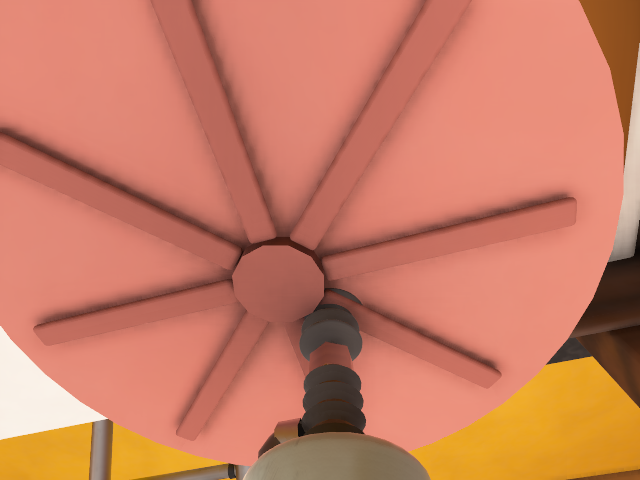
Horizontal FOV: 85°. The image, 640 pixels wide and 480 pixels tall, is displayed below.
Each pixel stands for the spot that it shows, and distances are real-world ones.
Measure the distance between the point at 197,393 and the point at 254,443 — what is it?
0.037 metres

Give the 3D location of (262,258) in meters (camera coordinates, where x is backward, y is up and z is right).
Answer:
(-0.105, -0.006, -0.017)

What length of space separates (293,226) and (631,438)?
236.6cm

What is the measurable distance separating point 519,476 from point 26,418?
2.219 m

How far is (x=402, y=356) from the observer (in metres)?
0.130

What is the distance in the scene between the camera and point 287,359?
13.1cm

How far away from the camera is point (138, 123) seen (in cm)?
9.4

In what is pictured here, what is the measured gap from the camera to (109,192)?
0.325ft

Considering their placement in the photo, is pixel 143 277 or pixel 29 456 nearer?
pixel 143 277

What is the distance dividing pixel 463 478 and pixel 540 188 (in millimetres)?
2251

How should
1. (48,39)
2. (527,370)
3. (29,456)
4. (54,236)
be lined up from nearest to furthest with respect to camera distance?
(48,39), (54,236), (527,370), (29,456)

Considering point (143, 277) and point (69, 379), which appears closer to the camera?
point (143, 277)

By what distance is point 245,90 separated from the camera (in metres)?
0.090

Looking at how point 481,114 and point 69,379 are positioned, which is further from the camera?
point 69,379

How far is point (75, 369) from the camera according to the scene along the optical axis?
0.135 meters

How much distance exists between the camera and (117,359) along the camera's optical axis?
13.2cm

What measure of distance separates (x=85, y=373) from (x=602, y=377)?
194.1 centimetres

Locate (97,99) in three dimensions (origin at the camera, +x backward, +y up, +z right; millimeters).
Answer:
(-92, 37, -59)

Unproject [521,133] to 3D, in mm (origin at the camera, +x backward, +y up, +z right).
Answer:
(-94, 29, 54)

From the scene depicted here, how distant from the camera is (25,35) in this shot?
0.281ft

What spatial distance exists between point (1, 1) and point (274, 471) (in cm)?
12.0

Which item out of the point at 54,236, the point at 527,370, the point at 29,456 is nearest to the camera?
the point at 54,236

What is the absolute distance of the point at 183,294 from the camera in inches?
4.50
